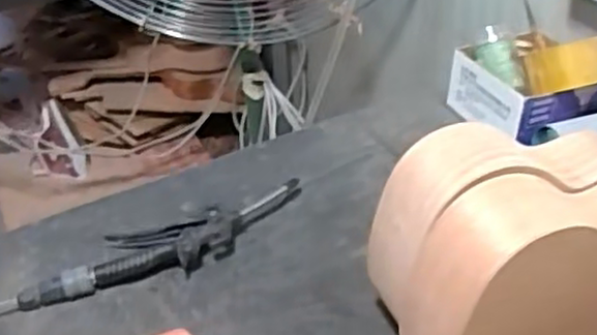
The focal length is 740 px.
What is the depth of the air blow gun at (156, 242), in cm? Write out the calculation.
Opposite edges: (18, 307), (299, 180)
Real size ≈ 34.0 cm
Size in the image = √((299 - 18)² + (307 - 180)²) = 308 px
Depth = focal length × real size / size in the image = 740 × 34.0 / 308 = 81.7 cm
